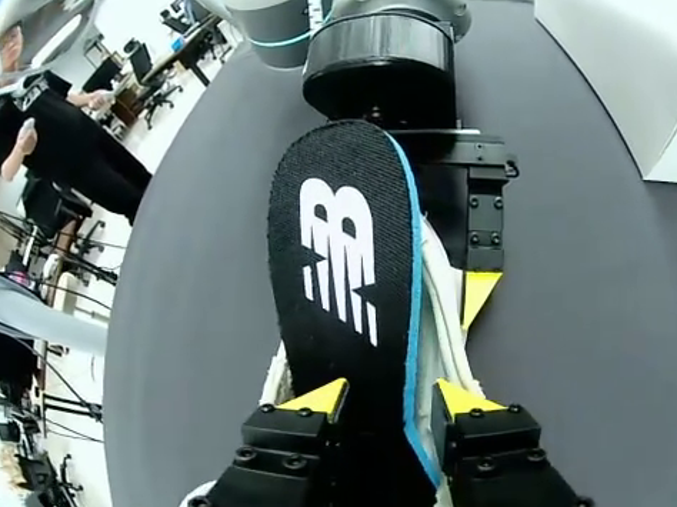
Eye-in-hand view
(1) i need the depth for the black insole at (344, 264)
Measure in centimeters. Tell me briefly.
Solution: From where the picture was taken, the black insole at (344, 264) is about 11.0 centimeters away.
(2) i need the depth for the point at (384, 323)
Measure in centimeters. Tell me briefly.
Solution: From where the picture was taken, the point at (384, 323) is about 10.2 centimeters away.
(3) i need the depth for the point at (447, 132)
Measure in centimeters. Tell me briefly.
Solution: From where the picture was taken, the point at (447, 132) is about 14.5 centimeters away.
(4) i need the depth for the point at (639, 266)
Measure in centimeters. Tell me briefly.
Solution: From where the picture was taken, the point at (639, 266) is about 13.9 centimeters away.
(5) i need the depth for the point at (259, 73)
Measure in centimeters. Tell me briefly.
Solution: From where the picture was taken, the point at (259, 73) is about 47.6 centimeters away.
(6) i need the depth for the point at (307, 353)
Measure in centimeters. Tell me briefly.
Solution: From where the picture was taken, the point at (307, 353) is about 11.9 centimeters away.
